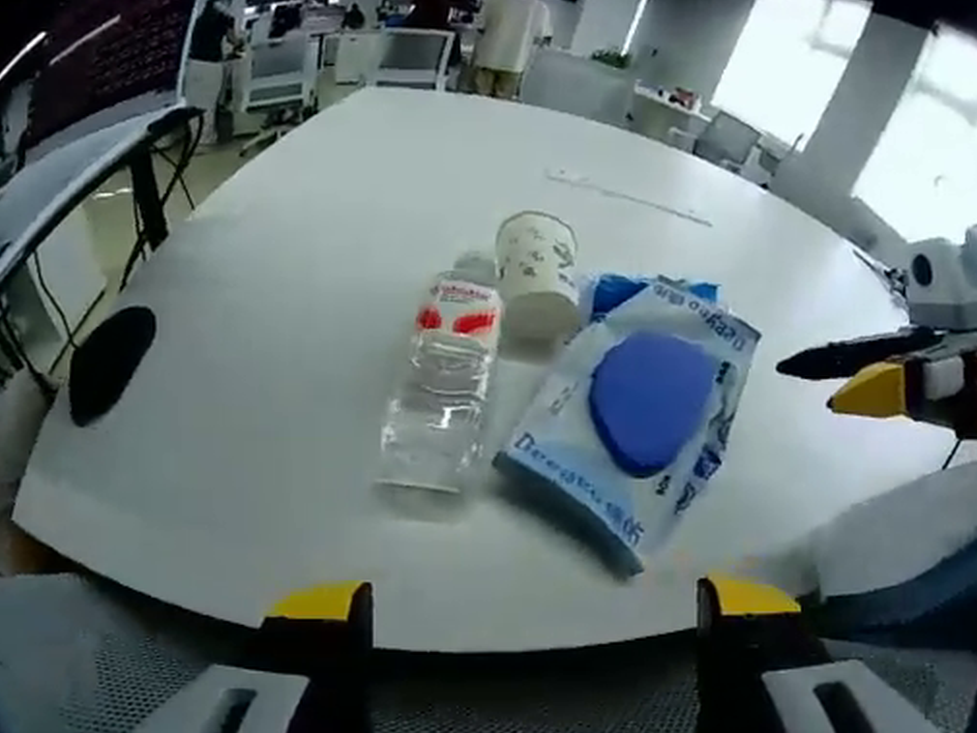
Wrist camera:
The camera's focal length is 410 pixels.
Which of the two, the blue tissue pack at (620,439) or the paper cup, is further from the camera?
The paper cup
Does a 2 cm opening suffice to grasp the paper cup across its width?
No
